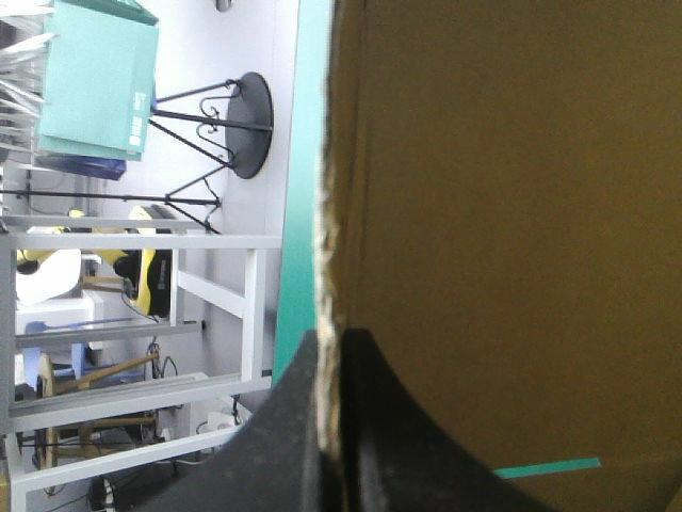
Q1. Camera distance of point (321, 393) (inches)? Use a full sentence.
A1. Seen from the camera, point (321, 393) lies at a depth of 3.5in.

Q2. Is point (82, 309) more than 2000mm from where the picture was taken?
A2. yes

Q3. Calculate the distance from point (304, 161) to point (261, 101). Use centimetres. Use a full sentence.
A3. The distance separating point (304, 161) and point (261, 101) is roughly 232.9cm.

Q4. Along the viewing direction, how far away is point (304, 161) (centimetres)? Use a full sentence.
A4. Along the camera's viewing axis, point (304, 161) is 51.3cm out.

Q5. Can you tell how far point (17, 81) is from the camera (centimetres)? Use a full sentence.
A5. Along the camera's viewing axis, point (17, 81) is 255.1cm out.

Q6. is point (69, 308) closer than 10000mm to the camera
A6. yes

